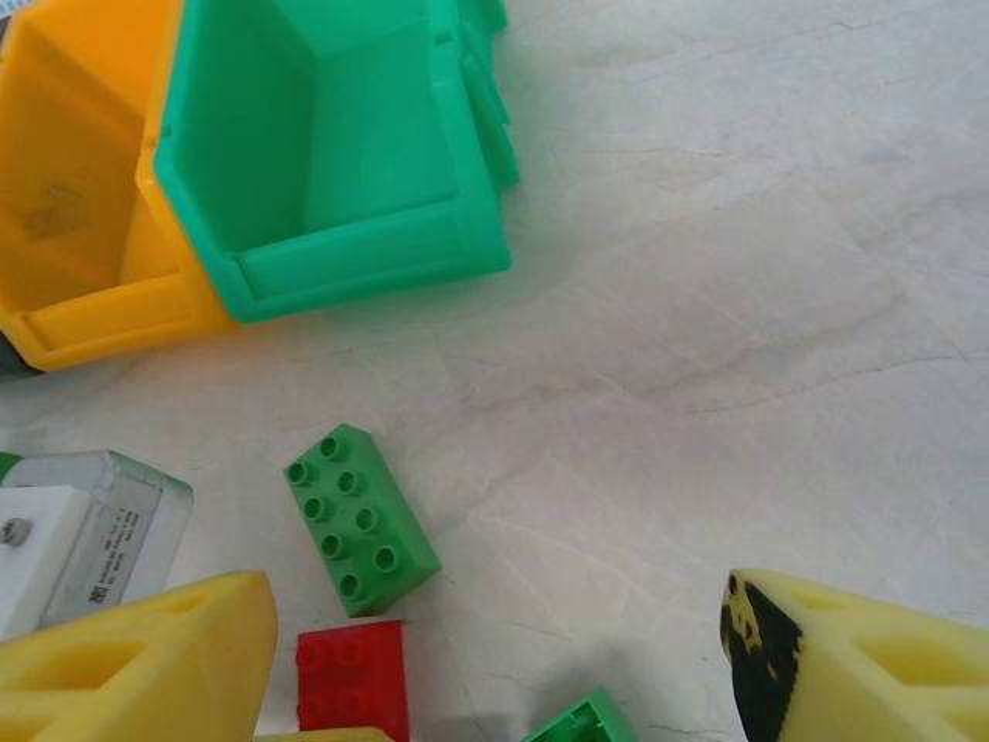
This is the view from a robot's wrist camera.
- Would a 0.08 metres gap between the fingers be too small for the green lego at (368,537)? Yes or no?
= No.
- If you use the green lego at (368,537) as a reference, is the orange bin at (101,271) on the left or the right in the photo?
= left
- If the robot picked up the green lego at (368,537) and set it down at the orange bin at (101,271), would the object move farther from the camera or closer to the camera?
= farther
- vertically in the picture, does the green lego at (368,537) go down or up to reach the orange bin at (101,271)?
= up
